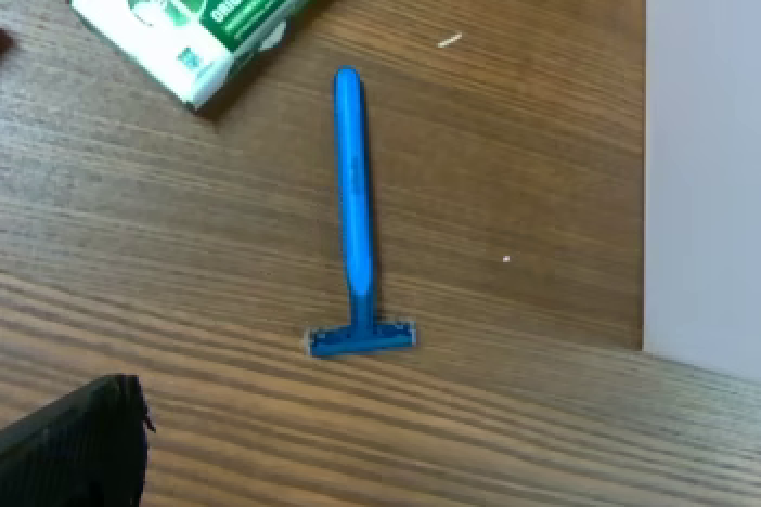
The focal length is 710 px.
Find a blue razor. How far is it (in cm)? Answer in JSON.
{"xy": [363, 336], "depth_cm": 27.5}
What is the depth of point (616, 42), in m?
0.333
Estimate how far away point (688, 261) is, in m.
0.286
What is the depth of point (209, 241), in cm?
27.1
